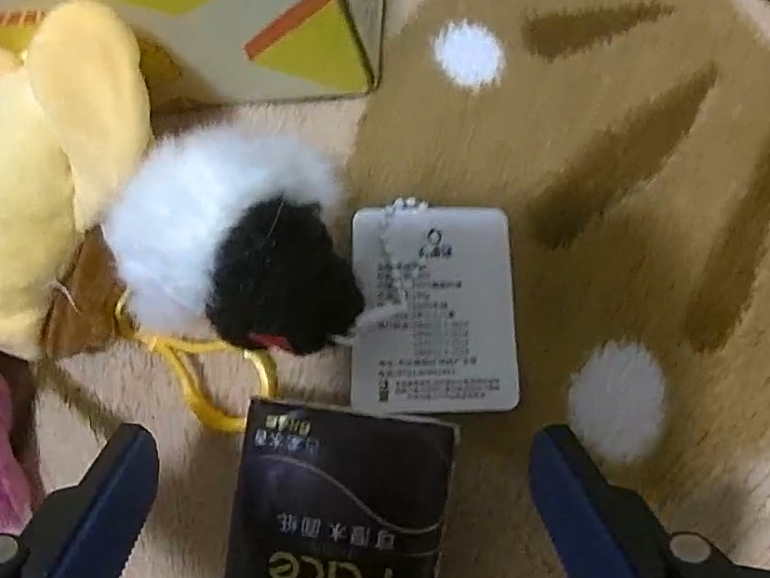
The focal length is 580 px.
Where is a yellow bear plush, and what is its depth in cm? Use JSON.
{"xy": [54, 139], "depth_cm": 12.0}
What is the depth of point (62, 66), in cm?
11.5
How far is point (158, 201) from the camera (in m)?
0.117
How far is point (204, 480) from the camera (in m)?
0.140
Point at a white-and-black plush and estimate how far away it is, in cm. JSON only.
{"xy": [219, 227], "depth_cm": 11.4}
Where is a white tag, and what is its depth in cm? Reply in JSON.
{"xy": [436, 336], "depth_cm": 13.7}
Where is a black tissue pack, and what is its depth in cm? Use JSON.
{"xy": [338, 504], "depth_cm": 11.3}
